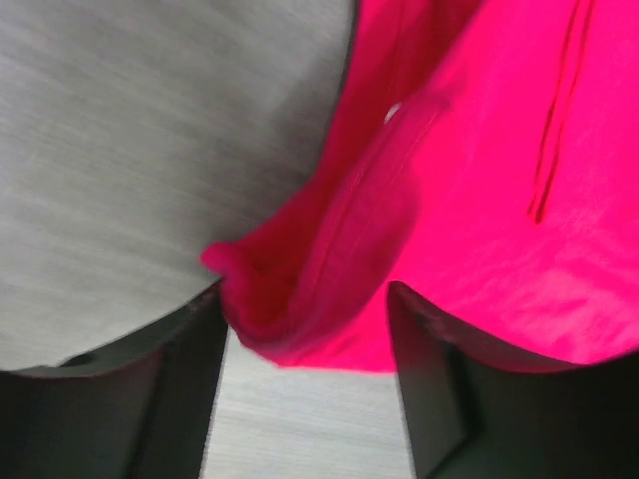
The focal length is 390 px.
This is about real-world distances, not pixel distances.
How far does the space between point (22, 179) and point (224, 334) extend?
0.080 m

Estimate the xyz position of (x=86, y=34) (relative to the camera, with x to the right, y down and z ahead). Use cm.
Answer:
(-6.7, -5.9, 11.0)

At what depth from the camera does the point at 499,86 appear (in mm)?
145

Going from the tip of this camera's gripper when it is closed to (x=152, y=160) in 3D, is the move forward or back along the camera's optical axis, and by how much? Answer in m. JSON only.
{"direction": "back", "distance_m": 0.022}

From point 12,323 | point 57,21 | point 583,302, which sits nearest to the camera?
point 57,21

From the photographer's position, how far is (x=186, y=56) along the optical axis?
0.119 metres

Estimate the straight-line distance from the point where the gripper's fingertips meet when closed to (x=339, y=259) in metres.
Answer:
0.017

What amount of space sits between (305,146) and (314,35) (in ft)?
0.118

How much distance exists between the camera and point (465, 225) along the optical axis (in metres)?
0.164

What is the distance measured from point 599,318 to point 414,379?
16.7 cm

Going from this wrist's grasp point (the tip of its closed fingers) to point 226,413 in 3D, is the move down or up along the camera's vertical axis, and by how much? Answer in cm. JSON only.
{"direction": "down", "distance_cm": 5.9}

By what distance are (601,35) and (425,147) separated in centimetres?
8.4

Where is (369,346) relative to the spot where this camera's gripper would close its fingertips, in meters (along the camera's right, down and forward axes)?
(0.025, 0.028, 0.025)

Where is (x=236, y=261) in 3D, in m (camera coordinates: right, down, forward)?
(-0.030, 0.007, 0.139)

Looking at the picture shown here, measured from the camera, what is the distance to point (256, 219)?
0.476 ft

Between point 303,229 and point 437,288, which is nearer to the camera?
point 303,229

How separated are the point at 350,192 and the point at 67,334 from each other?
11.5cm

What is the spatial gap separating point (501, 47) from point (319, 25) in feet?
0.216

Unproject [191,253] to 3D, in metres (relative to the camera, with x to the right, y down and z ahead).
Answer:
(-0.047, 0.004, 0.143)

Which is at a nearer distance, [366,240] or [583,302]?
[366,240]

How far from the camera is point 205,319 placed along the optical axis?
0.116m

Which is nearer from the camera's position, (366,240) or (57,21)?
(57,21)

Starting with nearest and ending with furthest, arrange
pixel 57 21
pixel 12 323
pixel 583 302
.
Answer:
pixel 57 21, pixel 12 323, pixel 583 302

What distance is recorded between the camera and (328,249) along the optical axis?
0.458 ft

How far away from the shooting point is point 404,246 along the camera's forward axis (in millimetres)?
156

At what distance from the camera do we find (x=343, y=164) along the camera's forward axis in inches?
5.55

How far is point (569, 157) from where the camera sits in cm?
16.7
